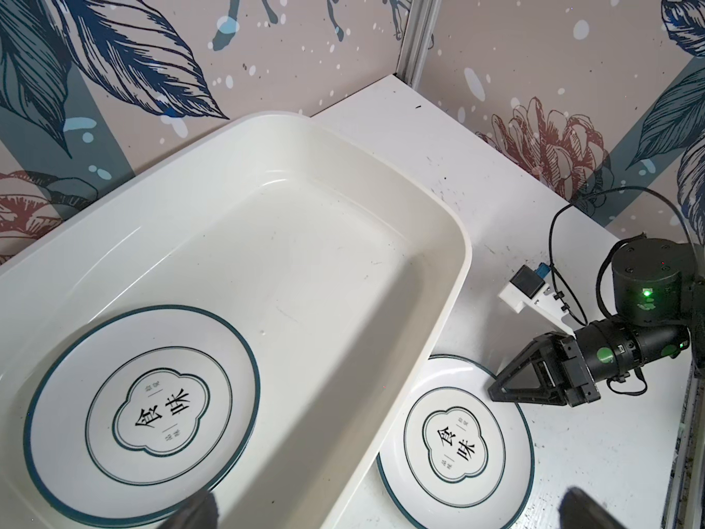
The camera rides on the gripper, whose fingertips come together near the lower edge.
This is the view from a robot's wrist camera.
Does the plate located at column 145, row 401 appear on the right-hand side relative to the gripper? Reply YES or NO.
NO

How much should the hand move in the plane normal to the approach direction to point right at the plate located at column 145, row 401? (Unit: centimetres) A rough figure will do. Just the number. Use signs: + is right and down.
(-22, 13)

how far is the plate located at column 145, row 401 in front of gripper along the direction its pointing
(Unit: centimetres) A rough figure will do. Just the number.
19

